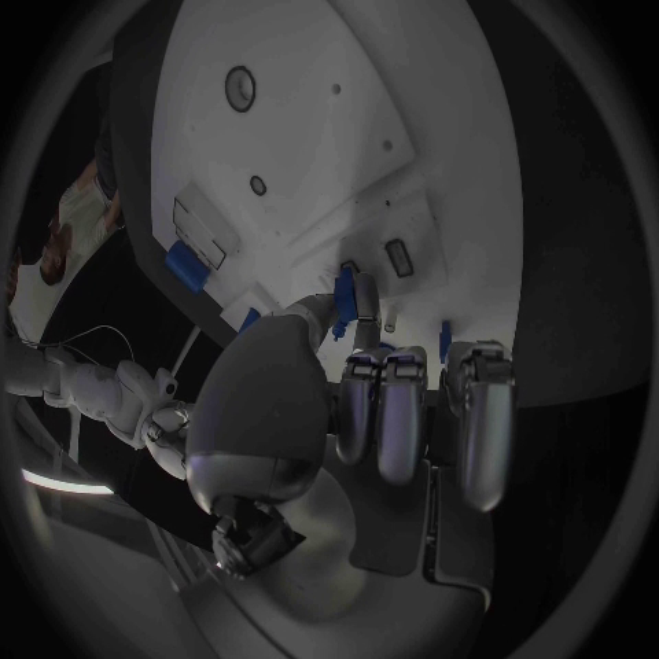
So how far away from us is the spot at pixel x=420, y=236 in this picture? Maybe 9.5 centimeters.
In this picture, how far from the camera is the spot at pixel x=175, y=312? Roughly 106.1 centimeters from the viewpoint.
If you stretched a string from the small blue peg seen at x=345, y=291 straight to the spot at pixel x=175, y=312, how long would it be? Somewhere around 148.0 centimeters.
What distance separates the small blue peg seen at x=345, y=291 from the camera? That's 11.9 centimeters.
How much distance separates the camera from the spot at pixel x=194, y=169? The depth is 11.4 centimeters.
